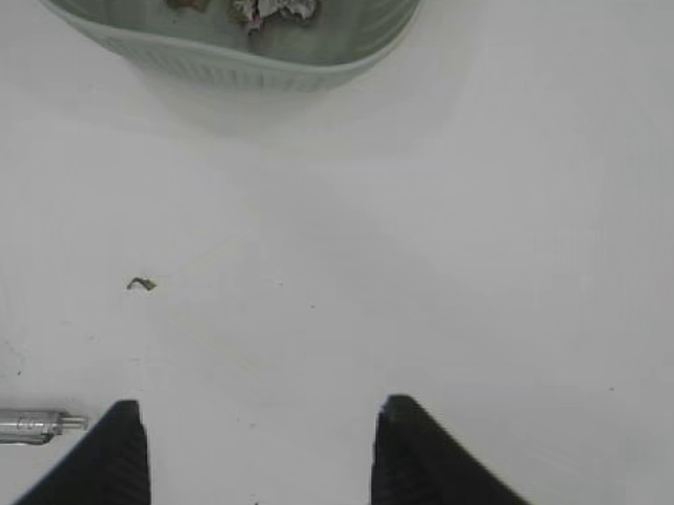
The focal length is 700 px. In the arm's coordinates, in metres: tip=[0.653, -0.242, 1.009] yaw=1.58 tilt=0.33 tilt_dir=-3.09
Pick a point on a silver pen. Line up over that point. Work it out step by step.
Silver pen: at (33, 427)
Going straight down, the gripper lands at: (253, 279)
Offset right in the picture ≈ -0.104 m
Offset up in the picture ≈ -0.068 m
Picture right, in the arm's axes = (cos(yaw), sin(yaw)) = (cos(1.58), sin(1.58)) = (-0.009, 1.000)
Picture up, in the arm's axes = (-sin(yaw), cos(yaw)) = (-1.000, -0.009)
Move = offset right · picture right + offset up · picture up = -0.104 · (-0.009, 1.000) + (-0.068) · (-1.000, -0.009) = (0.069, -0.103) m
New position = tip + move = (0.653, -0.242) + (0.069, -0.103) = (0.722, -0.345) m
Distance to move = √(0.069² + (-0.103)²) = 0.124 m
Lined up before moving (within 0.02 m)? 0.124 ≥ 0.02, so no
